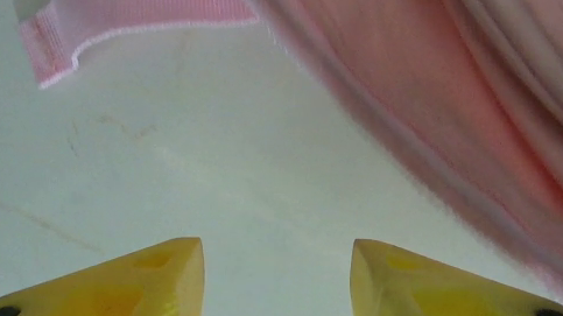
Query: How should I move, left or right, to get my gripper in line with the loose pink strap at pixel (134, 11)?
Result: left
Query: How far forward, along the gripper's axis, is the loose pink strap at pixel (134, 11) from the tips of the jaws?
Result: 8.2 centimetres
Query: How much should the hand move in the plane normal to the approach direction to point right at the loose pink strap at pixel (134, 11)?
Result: left 4.9 centimetres, up 2.9 centimetres
